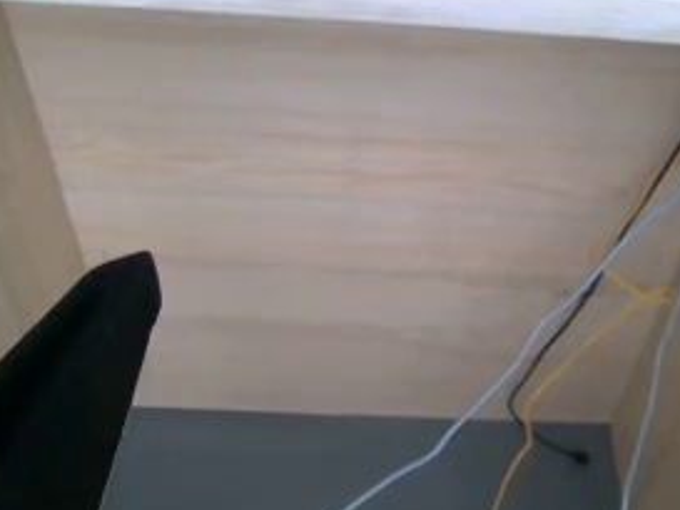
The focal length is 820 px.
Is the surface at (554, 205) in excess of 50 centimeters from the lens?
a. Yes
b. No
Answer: a
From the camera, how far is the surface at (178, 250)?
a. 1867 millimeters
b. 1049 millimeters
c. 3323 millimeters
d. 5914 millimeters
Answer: b
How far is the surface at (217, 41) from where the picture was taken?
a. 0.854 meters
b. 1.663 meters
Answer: a
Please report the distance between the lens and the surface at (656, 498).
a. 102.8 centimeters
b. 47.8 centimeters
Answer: a
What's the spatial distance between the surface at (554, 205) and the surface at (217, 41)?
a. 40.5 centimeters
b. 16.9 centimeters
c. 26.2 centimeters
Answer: a
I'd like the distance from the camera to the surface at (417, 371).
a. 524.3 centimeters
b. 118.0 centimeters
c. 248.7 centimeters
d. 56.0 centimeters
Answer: b
